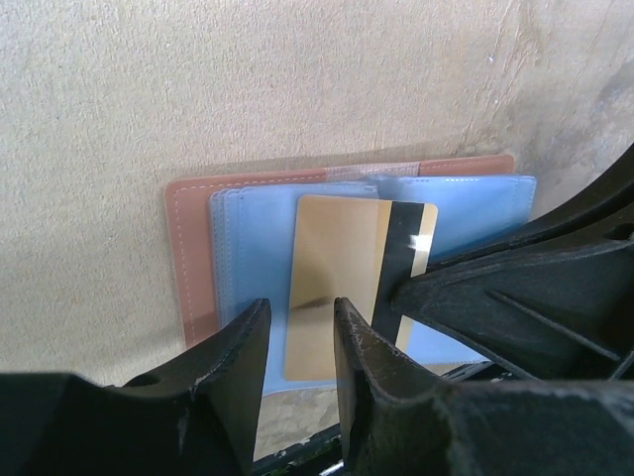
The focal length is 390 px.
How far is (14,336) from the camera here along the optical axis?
0.125 metres

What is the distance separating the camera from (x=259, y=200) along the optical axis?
0.445 feet

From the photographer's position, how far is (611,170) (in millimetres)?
155

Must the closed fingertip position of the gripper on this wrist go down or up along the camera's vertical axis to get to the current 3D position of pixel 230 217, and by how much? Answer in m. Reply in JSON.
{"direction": "up", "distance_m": 0.033}

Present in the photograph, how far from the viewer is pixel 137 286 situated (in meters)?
0.138

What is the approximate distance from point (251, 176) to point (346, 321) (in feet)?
0.215

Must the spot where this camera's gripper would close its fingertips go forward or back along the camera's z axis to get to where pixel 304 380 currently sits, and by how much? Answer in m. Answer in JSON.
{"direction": "forward", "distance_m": 0.023}

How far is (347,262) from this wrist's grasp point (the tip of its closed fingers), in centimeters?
2.5

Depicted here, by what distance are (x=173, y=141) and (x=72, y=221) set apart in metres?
0.041

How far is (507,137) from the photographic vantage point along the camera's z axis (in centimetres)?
19.7

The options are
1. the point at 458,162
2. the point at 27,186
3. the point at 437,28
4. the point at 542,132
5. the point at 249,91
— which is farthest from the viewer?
the point at 542,132

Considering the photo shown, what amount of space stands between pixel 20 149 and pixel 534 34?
8.54 inches

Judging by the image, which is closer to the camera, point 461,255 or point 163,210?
point 163,210

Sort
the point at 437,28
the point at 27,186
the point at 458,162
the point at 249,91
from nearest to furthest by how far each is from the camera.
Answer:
1. the point at 27,186
2. the point at 249,91
3. the point at 437,28
4. the point at 458,162

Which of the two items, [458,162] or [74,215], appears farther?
[458,162]

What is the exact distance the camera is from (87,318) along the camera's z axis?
0.438ft

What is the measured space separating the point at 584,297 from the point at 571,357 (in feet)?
0.083

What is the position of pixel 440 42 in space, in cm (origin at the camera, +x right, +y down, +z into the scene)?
(5.0, -8.4, 16.2)

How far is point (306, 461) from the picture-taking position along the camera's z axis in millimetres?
210

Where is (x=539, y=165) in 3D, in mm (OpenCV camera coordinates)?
(123, -43, 216)

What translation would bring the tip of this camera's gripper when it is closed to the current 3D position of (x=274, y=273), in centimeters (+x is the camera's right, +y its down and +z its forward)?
(-1.0, -1.3, 0.0)

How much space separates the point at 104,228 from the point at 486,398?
12.9 centimetres

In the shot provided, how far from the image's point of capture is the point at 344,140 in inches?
6.16

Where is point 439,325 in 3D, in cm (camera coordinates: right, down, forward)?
(4.7, 3.4, 15.4)

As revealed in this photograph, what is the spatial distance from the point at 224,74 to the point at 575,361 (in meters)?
0.165

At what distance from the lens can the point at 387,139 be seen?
0.165 m

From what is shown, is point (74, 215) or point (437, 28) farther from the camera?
point (437, 28)
